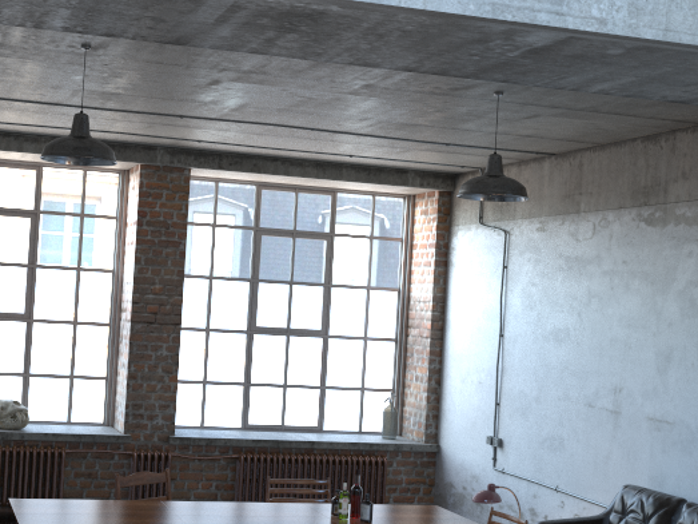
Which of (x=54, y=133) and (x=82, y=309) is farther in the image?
(x=82, y=309)

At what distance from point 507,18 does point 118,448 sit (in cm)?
879

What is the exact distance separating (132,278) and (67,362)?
134 cm

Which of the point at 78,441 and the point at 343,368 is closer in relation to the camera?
the point at 78,441

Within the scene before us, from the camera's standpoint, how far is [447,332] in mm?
13526

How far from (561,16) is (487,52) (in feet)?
1.78

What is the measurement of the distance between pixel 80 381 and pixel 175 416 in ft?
4.08

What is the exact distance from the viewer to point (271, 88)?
28.9 feet

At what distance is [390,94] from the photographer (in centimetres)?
883

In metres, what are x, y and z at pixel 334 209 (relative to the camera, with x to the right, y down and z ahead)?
(-0.18, -0.62, 14.01)

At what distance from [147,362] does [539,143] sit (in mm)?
4651

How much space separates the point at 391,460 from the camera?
13394 millimetres

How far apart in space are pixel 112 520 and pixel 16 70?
134 inches

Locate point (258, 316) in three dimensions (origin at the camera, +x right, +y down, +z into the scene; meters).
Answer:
(-1.05, 0.63, 13.69)

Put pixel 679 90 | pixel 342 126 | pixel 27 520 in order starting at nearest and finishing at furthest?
pixel 679 90
pixel 27 520
pixel 342 126

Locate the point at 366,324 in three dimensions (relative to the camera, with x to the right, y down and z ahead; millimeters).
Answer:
(198, 737, 14120)

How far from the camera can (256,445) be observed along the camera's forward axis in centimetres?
1275

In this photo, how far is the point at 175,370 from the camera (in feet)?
41.2

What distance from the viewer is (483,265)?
12812 mm

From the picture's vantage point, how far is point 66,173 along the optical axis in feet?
42.5

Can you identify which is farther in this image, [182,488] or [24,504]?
[182,488]

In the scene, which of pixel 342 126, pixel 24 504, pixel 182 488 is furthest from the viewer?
pixel 182 488

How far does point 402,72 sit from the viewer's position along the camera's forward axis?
803 cm
